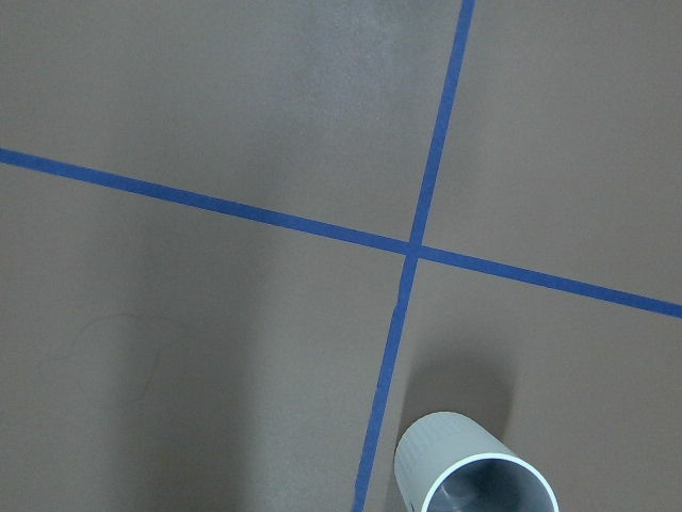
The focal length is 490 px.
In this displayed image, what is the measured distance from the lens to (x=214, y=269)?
0.355 m

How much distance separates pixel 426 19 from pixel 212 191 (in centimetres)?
20.3

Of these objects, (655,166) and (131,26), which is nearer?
(131,26)

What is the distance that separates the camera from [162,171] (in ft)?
1.157

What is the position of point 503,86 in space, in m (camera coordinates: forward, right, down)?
(0.370, 0.121, -0.126)

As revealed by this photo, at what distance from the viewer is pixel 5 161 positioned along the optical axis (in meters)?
0.344

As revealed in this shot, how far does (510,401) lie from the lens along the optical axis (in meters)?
0.370

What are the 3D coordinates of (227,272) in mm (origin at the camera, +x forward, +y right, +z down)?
(356, -83, 13)

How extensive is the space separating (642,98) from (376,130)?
0.208m

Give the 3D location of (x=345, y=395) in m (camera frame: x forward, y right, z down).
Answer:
(0.361, 0.003, 0.103)

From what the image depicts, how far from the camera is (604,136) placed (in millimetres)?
376

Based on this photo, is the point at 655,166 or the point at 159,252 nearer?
the point at 159,252

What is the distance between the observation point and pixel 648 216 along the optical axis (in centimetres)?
37.8

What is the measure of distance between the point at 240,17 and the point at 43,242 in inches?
8.39

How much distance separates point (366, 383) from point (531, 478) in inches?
4.89

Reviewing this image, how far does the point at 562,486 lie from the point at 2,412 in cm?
41.1

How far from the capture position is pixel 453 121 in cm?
36.8

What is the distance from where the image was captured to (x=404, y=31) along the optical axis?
14.38 inches

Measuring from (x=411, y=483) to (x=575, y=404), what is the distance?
15.5 cm

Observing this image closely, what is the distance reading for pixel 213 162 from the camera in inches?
13.99

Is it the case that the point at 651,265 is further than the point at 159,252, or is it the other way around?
the point at 651,265
